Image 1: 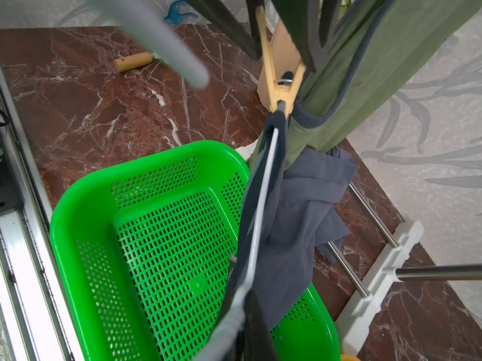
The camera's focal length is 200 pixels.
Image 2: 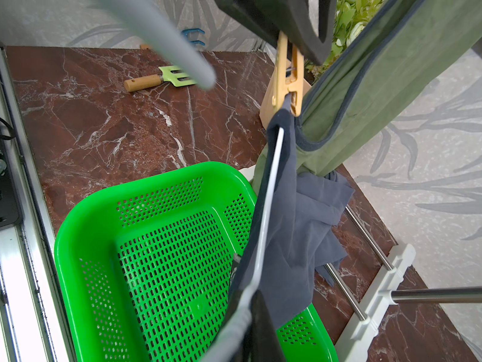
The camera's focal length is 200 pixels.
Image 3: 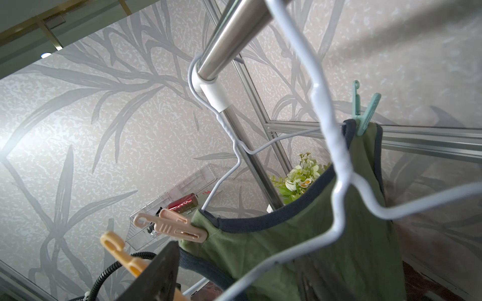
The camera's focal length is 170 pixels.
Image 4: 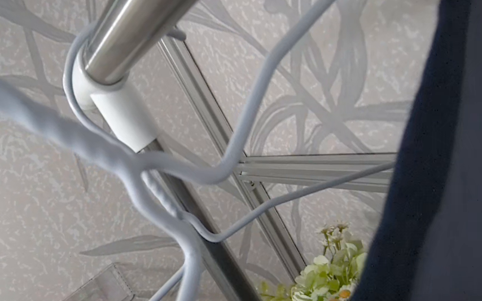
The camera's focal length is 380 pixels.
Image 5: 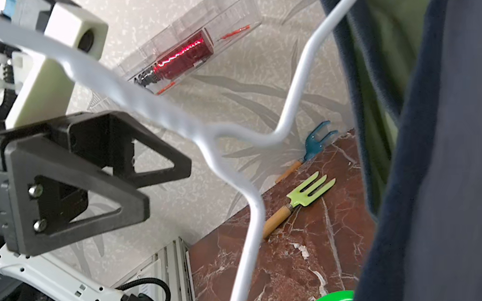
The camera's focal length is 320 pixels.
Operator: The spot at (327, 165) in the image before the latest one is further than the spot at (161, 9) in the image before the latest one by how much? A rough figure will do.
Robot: 17 in
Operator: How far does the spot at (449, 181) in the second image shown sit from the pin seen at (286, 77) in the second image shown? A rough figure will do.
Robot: 23 in
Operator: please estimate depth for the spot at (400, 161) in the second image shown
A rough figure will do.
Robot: 22 in
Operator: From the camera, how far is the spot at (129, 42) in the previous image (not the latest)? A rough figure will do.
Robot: 5 in
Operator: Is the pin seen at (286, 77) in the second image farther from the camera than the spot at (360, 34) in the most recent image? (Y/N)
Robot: N
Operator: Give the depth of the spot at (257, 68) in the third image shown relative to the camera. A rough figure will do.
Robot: 23 in
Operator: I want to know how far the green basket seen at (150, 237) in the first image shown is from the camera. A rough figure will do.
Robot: 13 in
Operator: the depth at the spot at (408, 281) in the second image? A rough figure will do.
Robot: 21 in
